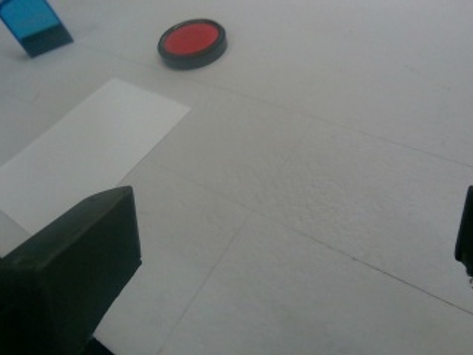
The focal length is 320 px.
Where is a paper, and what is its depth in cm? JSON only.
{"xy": [79, 159], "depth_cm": 25.6}
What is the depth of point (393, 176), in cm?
21.1
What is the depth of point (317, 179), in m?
0.217
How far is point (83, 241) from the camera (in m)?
0.067
